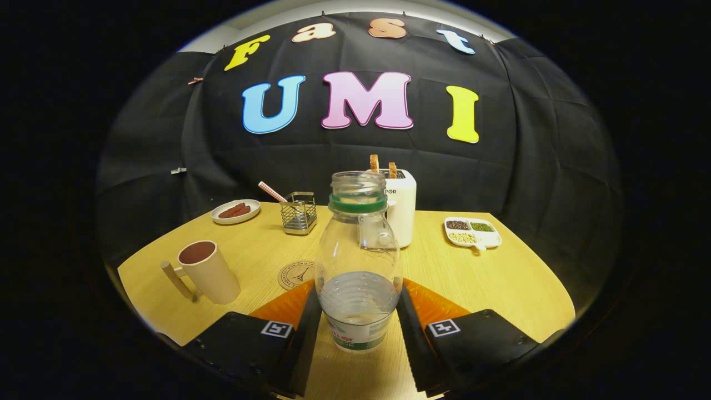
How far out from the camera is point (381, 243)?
96 millimetres

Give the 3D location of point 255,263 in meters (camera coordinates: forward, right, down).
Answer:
(0.311, -0.212, 0.131)

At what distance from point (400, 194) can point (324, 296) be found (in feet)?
0.861

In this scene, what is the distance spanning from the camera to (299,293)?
11.4 cm

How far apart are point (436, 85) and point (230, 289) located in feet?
3.091

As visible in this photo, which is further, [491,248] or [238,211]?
[238,211]

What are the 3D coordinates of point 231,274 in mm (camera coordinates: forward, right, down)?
(225, -210, 126)

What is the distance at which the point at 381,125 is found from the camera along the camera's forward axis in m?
0.607

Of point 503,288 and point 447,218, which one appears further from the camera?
point 447,218

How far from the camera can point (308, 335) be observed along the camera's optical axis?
0.233 feet

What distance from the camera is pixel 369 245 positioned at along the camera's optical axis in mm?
93

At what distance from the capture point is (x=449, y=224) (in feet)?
1.478

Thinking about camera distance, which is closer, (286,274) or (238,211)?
(286,274)

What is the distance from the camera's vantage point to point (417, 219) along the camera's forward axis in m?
0.529

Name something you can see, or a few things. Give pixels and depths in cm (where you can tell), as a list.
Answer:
- uncapped bottle (358, 260): 9.2 cm
- coaster (295, 275): 28.2 cm
- cup (208, 273)

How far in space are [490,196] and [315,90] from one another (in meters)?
0.912

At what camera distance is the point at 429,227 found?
475 mm

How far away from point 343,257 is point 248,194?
88.0 cm
